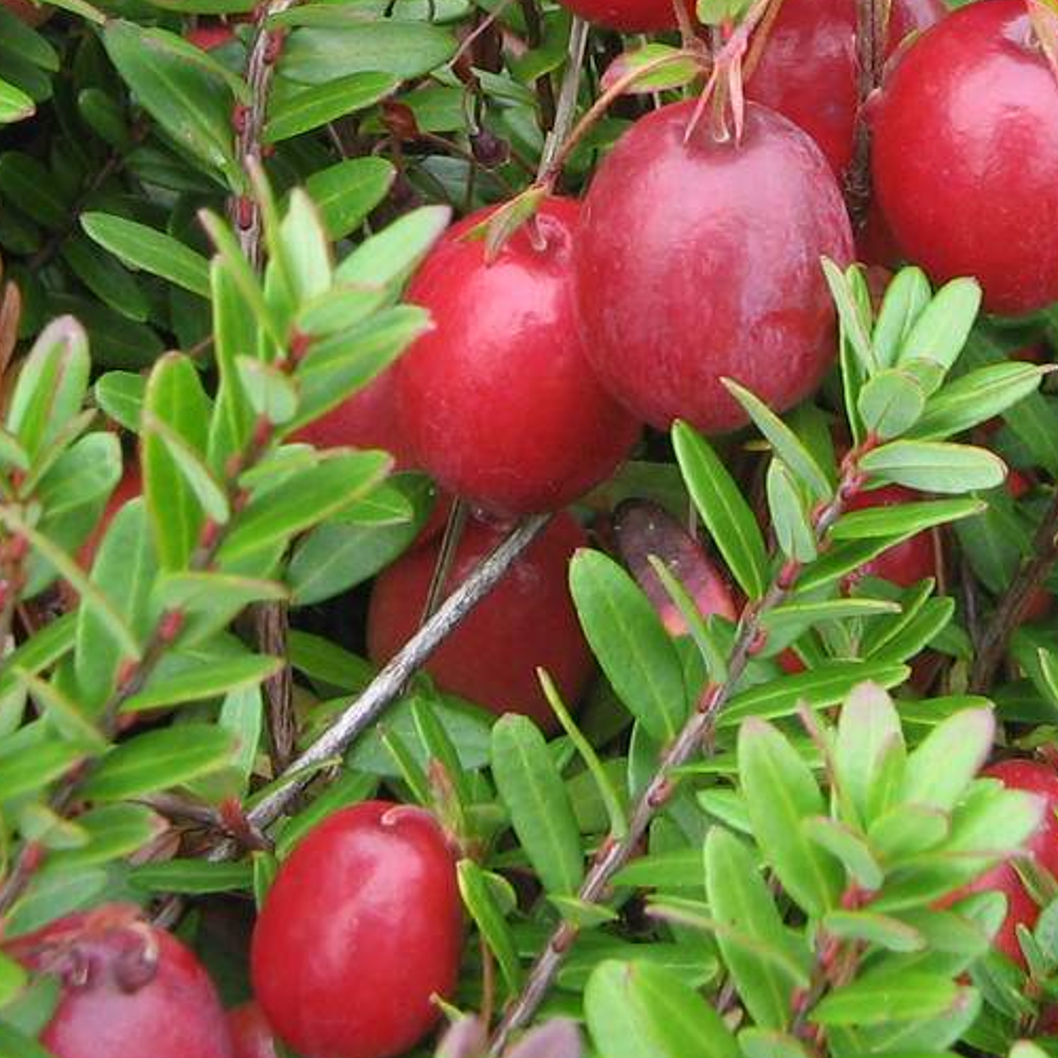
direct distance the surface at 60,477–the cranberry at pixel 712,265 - 35 millimetres
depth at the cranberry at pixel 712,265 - 165 millimetres
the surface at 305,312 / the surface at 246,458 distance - 9 millimetres
